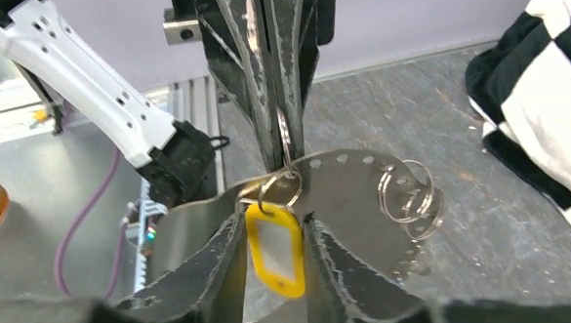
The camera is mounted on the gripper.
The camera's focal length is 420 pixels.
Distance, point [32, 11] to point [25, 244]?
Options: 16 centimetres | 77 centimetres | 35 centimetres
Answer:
35 centimetres
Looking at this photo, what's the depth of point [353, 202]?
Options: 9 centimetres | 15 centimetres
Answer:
15 centimetres
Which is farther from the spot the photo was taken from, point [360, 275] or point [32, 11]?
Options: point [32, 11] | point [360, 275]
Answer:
point [32, 11]
